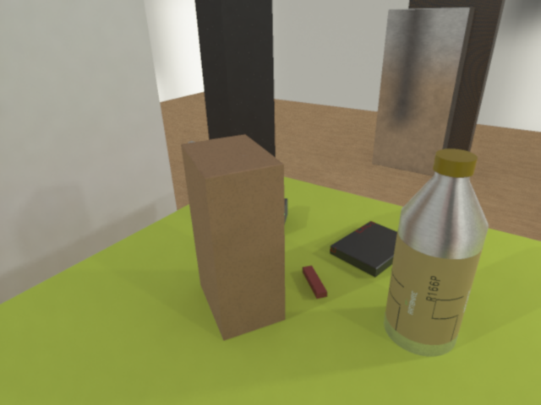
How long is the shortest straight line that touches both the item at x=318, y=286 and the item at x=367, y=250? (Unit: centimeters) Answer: 4.3 centimetres
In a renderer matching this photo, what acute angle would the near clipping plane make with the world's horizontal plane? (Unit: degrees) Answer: 63°
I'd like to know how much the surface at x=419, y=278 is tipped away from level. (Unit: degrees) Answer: 90°
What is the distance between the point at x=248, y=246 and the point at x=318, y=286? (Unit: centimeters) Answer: 13.2 centimetres
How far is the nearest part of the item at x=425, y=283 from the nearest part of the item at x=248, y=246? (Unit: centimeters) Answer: 10.1 centimetres
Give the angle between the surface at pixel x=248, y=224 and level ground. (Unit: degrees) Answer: 90°
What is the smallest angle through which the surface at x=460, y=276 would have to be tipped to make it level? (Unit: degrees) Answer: 90°
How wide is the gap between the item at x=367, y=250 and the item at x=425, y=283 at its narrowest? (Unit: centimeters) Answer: 5.0 centimetres
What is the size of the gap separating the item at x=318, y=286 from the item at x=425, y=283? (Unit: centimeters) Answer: 6.5 centimetres
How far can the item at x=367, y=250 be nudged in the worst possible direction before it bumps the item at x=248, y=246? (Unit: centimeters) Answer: 10.5 centimetres
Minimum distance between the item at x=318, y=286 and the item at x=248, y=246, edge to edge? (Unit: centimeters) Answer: 4.5 centimetres
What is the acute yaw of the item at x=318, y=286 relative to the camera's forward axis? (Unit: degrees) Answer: 14°
